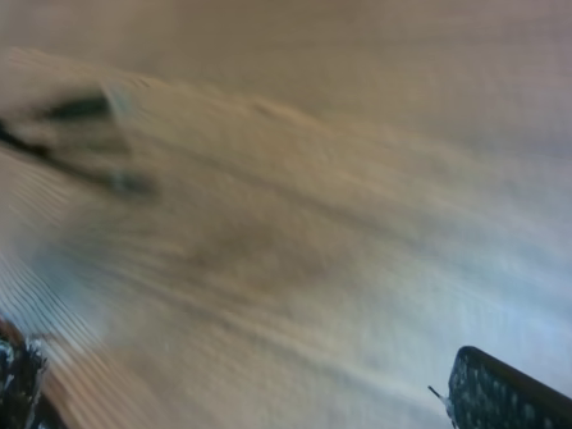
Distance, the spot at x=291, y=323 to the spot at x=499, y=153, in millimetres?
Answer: 187 mm
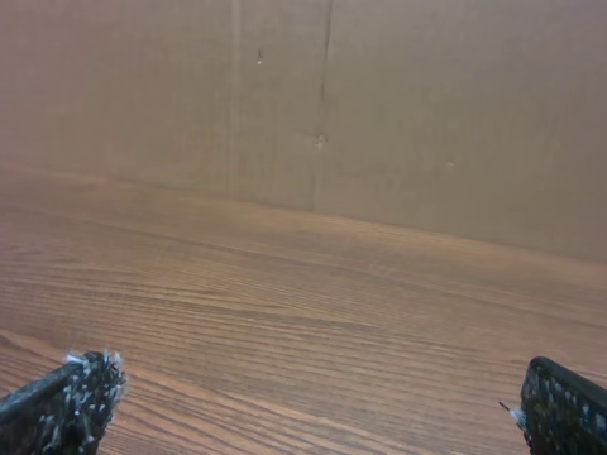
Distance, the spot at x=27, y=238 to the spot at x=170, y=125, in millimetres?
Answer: 265 mm
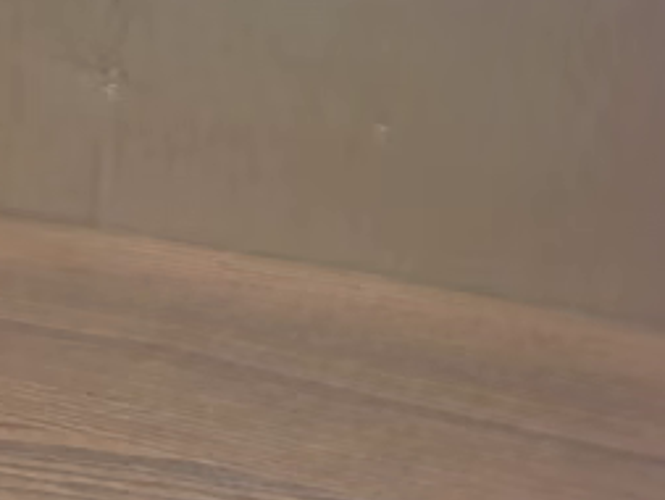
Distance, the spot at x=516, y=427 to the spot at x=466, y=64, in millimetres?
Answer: 238 mm
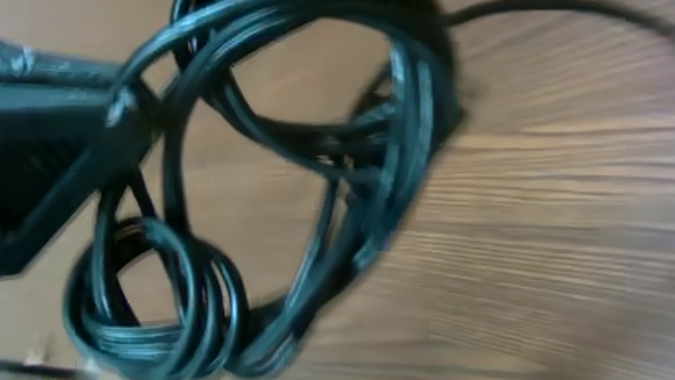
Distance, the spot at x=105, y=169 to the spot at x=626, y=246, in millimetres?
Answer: 293 mm
